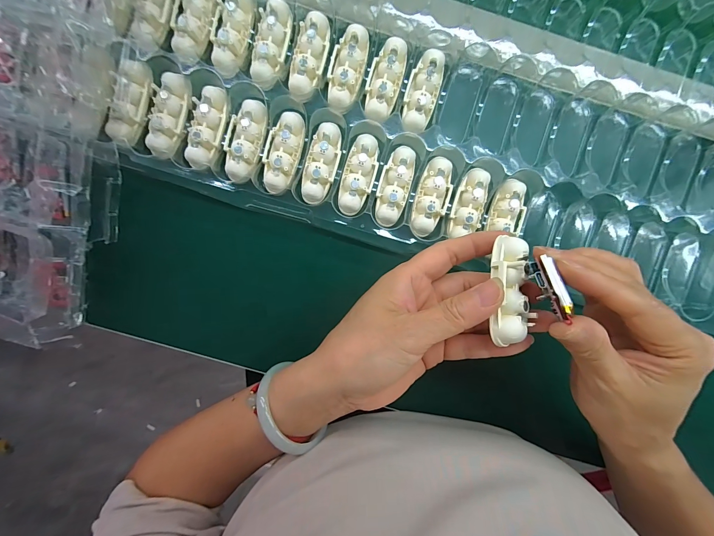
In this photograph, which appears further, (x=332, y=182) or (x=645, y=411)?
(x=332, y=182)

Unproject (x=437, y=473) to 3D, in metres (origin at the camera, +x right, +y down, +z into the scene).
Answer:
(0.049, 0.124, 0.186)

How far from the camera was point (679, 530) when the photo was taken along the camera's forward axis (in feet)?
0.698

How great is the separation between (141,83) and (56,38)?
1.88 inches

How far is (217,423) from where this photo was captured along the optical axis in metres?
0.226

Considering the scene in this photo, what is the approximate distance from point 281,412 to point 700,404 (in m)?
0.554

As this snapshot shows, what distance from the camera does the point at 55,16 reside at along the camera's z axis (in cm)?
19.8

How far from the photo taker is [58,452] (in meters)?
1.123

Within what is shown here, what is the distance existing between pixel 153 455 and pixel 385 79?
13.46 inches

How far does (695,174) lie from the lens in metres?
0.251

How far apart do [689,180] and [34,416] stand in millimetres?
1692

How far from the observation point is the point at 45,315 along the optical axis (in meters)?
0.214

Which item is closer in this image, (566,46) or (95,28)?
(95,28)

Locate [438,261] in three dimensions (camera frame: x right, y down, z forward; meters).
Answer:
(0.053, -0.004, 0.199)

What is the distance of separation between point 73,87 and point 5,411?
141.2 centimetres

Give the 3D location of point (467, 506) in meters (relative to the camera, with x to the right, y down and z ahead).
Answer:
(0.061, 0.133, 0.171)

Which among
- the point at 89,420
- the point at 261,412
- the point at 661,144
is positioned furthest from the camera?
the point at 89,420

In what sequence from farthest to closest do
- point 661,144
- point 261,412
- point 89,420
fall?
point 89,420 → point 661,144 → point 261,412

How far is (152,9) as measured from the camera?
9.03 inches

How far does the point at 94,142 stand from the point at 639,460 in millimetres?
414

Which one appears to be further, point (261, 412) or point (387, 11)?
point (387, 11)

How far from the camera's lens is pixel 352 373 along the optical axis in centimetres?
16.9

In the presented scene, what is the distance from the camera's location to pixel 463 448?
214 mm
